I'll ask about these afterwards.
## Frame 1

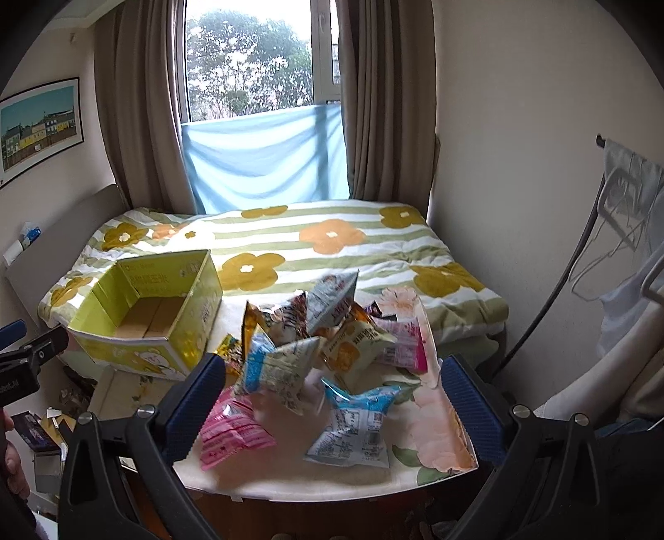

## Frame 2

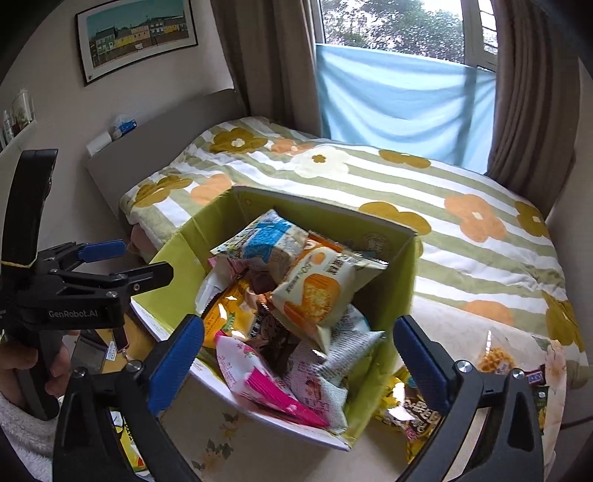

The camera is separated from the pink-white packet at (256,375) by 0.16 metres.
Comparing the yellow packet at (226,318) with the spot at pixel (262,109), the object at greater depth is the spot at pixel (262,109).
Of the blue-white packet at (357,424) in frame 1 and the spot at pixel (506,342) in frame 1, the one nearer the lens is the blue-white packet at (357,424) in frame 1.
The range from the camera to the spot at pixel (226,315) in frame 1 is 0.52 metres.
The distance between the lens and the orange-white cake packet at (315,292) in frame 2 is 0.22 metres.
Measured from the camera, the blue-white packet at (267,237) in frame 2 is 0.28 metres away.
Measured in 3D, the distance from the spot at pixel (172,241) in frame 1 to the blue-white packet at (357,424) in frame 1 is 1.30 metres.
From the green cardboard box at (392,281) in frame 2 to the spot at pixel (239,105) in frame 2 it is 1.54 metres.
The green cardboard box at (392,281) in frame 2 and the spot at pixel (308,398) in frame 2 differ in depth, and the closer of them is the spot at pixel (308,398) in frame 2.
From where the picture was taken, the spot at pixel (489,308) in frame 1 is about 0.64 metres away.
